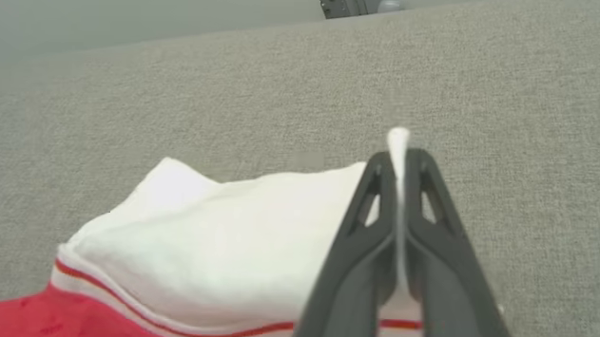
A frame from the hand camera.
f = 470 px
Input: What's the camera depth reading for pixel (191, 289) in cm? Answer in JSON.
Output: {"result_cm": 14.8}
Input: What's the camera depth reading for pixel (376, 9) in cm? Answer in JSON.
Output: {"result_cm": 65.8}
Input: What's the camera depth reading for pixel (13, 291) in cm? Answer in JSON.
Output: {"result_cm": 26.9}
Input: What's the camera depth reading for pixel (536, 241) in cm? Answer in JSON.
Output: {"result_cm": 18.6}
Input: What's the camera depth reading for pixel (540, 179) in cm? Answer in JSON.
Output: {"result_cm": 20.2}
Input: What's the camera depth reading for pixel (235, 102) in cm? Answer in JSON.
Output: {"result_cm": 31.3}
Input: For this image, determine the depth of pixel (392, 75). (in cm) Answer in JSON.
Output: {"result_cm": 28.4}
